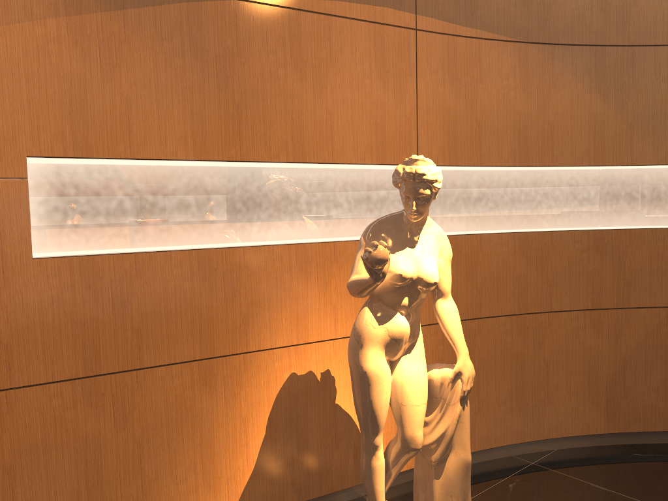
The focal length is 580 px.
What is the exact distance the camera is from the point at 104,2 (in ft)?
7.86

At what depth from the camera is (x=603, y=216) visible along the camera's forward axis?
370cm

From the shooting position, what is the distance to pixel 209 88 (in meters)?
2.64

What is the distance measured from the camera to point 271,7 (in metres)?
2.77

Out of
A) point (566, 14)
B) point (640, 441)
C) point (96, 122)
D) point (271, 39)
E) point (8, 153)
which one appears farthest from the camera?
point (640, 441)

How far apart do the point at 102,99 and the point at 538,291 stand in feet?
8.92

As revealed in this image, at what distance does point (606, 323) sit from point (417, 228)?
197 centimetres

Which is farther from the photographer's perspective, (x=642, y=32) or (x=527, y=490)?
(x=642, y=32)

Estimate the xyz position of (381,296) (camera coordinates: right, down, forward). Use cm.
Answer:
(21, 20, 247)

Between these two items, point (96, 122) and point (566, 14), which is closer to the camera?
point (96, 122)

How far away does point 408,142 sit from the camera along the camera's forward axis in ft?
10.6

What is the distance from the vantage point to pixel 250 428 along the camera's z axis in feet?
9.29

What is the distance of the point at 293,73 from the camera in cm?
284

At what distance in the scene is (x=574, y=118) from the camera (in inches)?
142

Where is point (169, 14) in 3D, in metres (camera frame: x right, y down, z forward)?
(-0.72, -1.03, 2.53)

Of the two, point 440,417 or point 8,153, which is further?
point 440,417

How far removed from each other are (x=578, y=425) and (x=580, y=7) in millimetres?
2652

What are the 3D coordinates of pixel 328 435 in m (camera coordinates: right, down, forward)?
(-0.03, 0.98, 3.06)

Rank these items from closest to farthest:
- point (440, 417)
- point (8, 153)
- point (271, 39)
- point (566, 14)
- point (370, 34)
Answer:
1. point (8, 153)
2. point (440, 417)
3. point (271, 39)
4. point (370, 34)
5. point (566, 14)

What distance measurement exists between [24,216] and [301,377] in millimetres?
1474

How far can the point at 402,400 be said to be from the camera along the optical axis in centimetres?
252

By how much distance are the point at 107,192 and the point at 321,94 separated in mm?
1153

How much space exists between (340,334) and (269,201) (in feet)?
2.63
